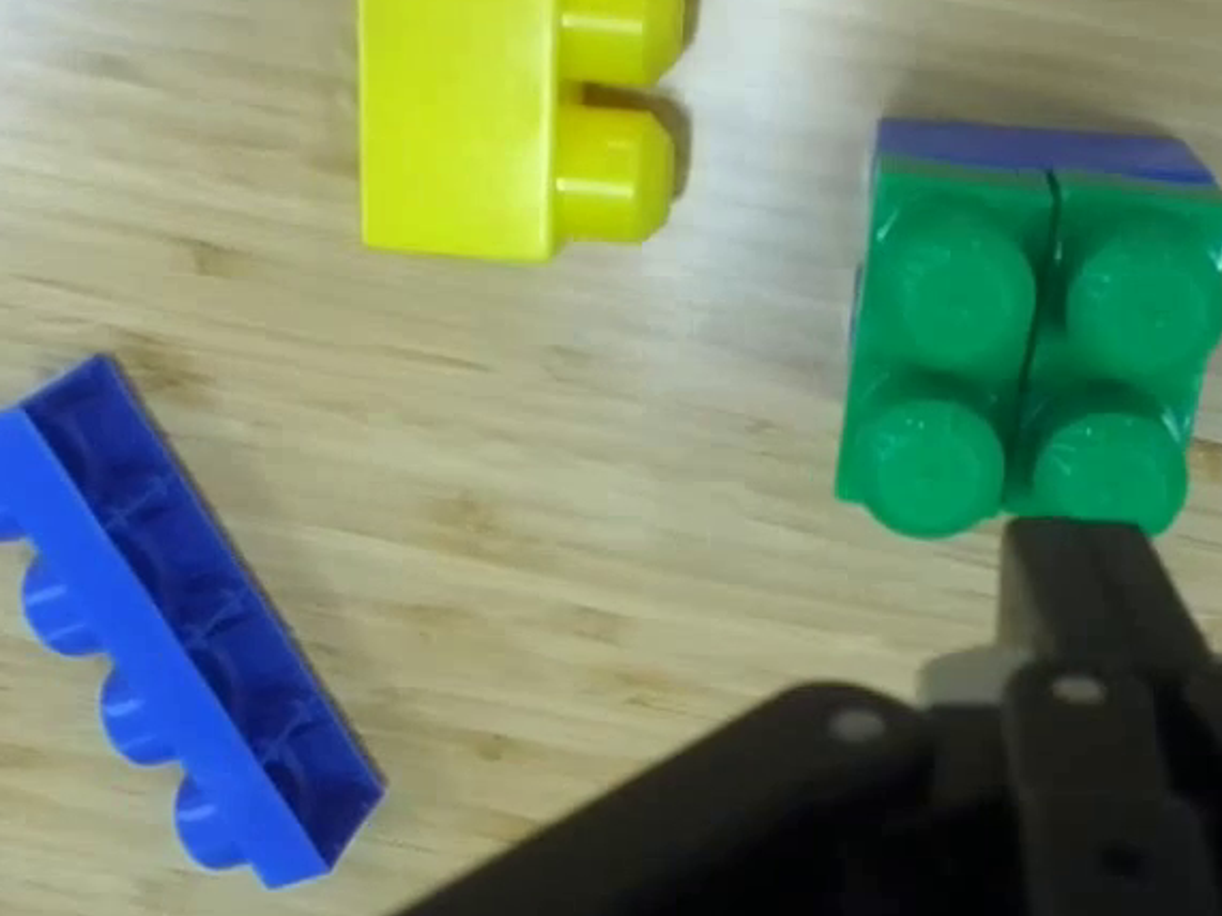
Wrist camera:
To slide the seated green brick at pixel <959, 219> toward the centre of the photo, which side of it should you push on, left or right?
right

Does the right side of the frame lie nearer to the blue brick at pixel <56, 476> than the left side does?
no

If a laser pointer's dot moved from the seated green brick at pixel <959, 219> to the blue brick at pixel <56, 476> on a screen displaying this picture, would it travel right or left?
left

